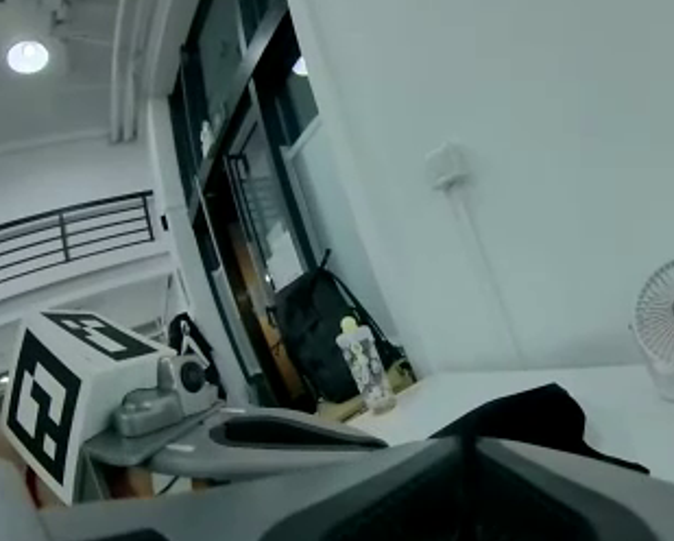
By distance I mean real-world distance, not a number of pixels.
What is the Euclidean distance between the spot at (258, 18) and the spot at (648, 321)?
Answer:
2.89 meters
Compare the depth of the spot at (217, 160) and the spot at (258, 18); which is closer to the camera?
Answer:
the spot at (258, 18)
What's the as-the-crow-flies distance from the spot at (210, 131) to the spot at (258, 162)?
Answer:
0.80 meters
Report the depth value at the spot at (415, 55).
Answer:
0.74 meters
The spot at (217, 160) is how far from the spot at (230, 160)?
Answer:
0.33 meters
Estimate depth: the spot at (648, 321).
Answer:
0.27 meters
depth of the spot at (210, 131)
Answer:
2.96 meters
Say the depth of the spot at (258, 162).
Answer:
2.54 meters
